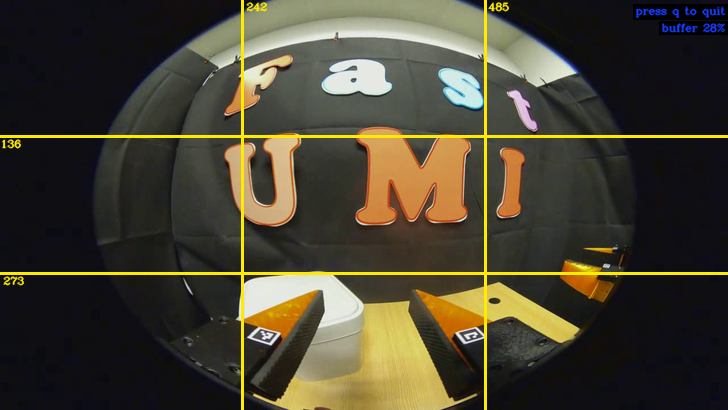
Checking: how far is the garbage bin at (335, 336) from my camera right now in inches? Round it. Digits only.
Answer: 10
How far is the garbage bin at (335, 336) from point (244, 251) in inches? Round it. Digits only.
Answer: 21
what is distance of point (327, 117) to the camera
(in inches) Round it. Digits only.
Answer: 20
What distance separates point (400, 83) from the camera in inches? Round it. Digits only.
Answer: 19
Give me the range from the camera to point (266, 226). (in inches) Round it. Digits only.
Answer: 22
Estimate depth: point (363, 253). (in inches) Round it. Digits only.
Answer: 24
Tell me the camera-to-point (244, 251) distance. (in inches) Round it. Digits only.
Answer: 23
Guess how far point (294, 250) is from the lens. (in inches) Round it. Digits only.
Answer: 23
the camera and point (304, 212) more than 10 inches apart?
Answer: yep
